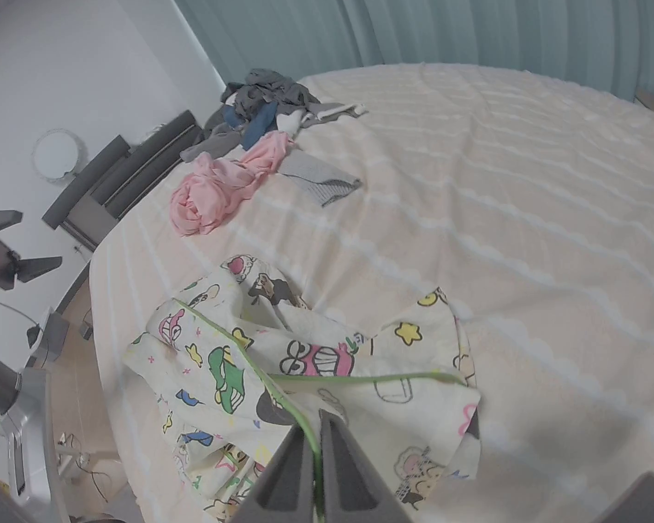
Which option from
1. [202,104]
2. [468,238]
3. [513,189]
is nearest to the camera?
[468,238]

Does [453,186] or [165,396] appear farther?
[453,186]

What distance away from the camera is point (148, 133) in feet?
5.869

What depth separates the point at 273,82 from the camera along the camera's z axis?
597 millimetres

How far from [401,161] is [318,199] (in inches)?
5.72

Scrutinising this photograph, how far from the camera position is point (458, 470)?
0.115 m

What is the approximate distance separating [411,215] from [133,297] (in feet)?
1.700

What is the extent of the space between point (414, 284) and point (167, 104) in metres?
2.685

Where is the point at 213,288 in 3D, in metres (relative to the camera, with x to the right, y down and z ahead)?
(-0.120, 0.027, 0.237)

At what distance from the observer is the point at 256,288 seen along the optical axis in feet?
0.792

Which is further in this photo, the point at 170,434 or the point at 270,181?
the point at 270,181

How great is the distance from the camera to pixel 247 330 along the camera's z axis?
15.5 cm

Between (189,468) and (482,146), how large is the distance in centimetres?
55.1

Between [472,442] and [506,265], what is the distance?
167 millimetres

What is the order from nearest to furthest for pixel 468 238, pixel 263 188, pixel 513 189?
1. pixel 468 238
2. pixel 513 189
3. pixel 263 188

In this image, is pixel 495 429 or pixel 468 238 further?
pixel 468 238

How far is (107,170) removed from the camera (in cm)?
156.8

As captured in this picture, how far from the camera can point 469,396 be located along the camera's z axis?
11.5 cm

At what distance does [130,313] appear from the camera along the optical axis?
1.186 ft

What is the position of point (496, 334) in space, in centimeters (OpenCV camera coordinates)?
(14.7, 5.8, 17.5)

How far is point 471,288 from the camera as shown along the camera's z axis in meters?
0.208

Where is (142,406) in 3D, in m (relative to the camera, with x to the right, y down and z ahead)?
(-0.246, 0.186, 0.228)

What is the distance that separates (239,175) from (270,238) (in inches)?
6.68
